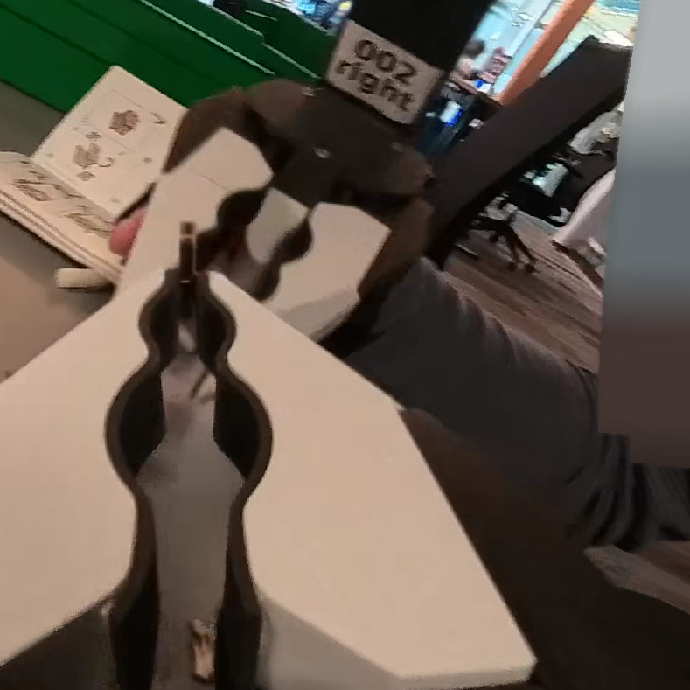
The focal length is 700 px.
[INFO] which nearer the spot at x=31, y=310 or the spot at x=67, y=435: the spot at x=67, y=435
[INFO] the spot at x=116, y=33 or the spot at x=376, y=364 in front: the spot at x=376, y=364
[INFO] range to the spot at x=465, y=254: 463.3 centimeters
